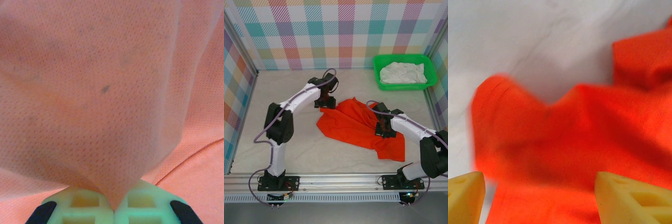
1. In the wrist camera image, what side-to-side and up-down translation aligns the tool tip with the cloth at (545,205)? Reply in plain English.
You'd go 0.7 cm right and 8.4 cm down.
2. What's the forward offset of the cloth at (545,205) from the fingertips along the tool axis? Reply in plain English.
Approx. 5.0 cm.
